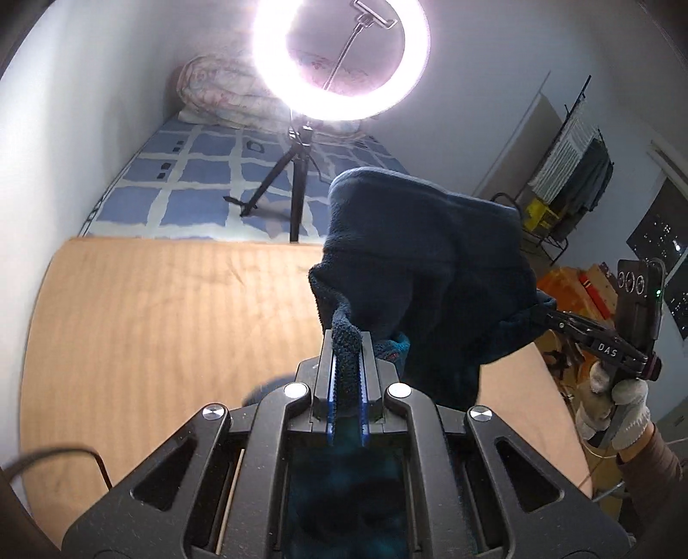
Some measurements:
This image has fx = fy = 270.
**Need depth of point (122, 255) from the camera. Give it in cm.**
27.8 cm.

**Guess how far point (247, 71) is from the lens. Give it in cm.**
59.3 cm.

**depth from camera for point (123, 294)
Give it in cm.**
24.6 cm.

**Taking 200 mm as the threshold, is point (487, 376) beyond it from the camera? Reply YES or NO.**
YES.

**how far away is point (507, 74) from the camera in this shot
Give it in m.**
1.271 m.

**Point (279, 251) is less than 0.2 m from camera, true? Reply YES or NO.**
NO.

